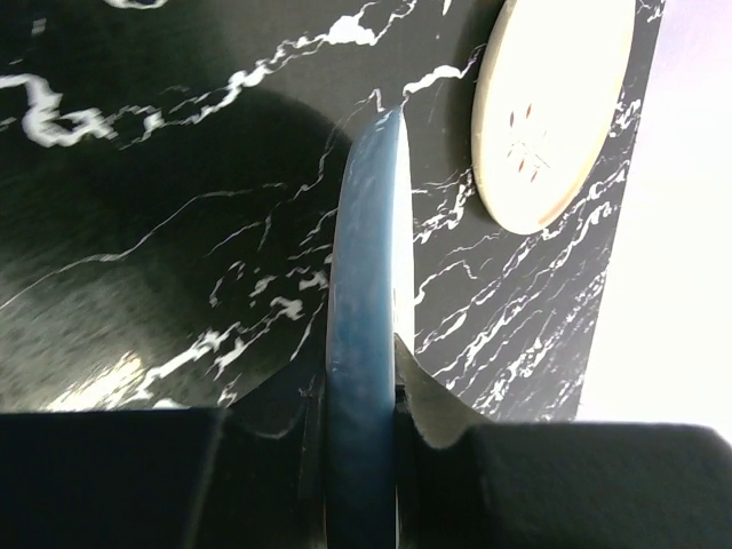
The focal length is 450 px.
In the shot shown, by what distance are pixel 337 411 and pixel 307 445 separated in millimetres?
21

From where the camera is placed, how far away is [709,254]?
52.0 centimetres

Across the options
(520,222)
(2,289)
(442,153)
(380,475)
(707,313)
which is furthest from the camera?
(707,313)

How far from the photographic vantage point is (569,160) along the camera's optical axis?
0.386m

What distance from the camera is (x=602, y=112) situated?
390 mm

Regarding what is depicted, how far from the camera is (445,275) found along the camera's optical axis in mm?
332

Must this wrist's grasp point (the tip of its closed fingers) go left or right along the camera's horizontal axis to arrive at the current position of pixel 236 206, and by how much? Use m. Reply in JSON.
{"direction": "left", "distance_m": 0.055}

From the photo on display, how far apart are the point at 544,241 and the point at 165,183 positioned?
36.9 cm

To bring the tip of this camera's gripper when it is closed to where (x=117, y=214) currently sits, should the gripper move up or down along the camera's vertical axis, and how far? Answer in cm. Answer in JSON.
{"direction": "up", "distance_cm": 4.3}

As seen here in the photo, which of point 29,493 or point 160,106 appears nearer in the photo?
point 29,493

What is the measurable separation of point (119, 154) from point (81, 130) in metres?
0.013

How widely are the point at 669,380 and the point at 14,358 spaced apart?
76.4 centimetres

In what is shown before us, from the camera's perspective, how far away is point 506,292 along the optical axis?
0.417 metres

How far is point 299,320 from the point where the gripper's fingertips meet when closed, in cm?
10.2

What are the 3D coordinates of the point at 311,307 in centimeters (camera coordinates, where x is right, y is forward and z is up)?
(-3.1, 24.7, -1.6)

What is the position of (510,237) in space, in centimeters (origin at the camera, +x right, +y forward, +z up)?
(12.3, 38.2, 3.6)

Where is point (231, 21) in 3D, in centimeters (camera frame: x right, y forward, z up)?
(-5.1, 16.5, 9.6)

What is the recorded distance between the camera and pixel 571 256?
50.5 cm

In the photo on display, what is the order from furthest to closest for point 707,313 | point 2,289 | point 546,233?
1. point 707,313
2. point 546,233
3. point 2,289

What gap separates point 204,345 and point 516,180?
253 mm

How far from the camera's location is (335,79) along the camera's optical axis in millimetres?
205

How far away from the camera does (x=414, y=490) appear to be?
0.071 m

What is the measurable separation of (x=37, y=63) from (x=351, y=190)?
10.5 centimetres

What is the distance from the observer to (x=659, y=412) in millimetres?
694

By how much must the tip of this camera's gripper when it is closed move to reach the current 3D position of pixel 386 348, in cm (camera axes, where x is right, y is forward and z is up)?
(0.6, -5.1, 0.4)

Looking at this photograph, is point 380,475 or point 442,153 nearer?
point 380,475

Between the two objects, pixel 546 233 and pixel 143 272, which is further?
pixel 546 233
